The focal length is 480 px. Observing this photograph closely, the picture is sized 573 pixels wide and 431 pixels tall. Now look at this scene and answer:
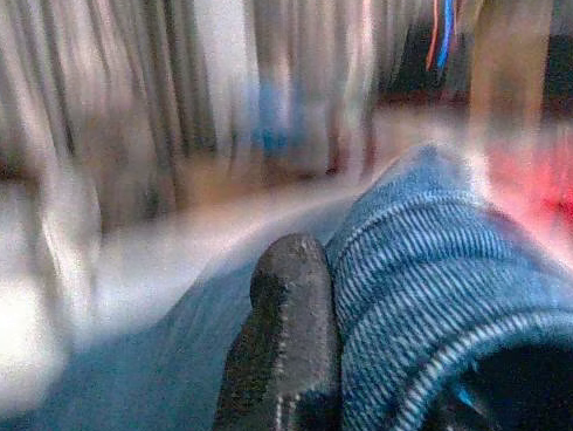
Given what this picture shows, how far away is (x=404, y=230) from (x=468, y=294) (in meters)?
0.017

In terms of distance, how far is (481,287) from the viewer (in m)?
0.062

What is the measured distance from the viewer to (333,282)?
0.257ft

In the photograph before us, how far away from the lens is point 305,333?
0.063 metres

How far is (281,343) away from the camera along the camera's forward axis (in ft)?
0.201

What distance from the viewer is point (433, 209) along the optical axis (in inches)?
3.21

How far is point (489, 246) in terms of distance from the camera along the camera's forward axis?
72 millimetres

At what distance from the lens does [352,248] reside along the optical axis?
0.266ft

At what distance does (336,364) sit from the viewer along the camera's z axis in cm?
6.2

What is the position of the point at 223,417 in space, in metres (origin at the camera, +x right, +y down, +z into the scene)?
(-0.008, 0.025, 0.059)

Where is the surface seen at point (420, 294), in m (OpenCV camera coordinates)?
(0.018, 0.011, 0.064)

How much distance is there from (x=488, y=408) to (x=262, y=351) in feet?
0.098

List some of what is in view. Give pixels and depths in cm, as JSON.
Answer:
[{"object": "denim clothing", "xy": [462, 280], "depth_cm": 6.4}]
